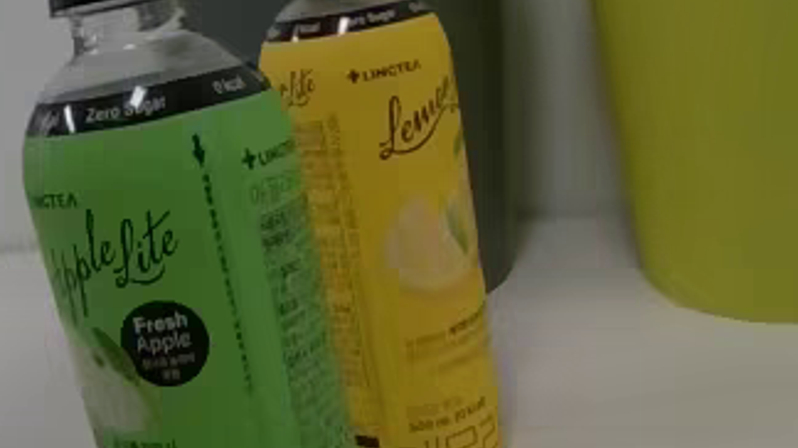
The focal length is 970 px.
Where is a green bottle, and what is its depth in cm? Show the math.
Position in the image: (205, 345)
Endpoints: (70, 345), (324, 295)
Size in pixels = sqrt((324 - 70)^2 + (345 - 295)^2) = 259 px
Physical size ≈ 5.8 cm
Distance = focal length * physical size / size in pixels = 970 * 5.8 / 259 = 21.7 cm
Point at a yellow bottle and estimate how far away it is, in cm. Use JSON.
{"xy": [385, 244], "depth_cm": 30.6}
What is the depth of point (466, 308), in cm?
32.3
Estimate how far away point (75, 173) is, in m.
0.198
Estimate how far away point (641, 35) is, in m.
0.410
